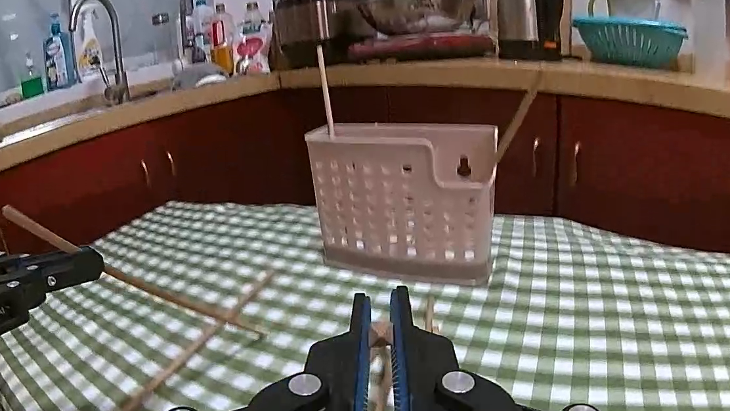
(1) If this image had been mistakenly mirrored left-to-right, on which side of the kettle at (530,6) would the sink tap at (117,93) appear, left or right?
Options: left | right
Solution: right
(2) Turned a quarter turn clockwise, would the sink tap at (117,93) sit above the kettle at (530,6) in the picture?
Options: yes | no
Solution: yes
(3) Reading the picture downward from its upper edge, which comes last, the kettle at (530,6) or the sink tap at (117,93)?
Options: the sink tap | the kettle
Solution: the sink tap
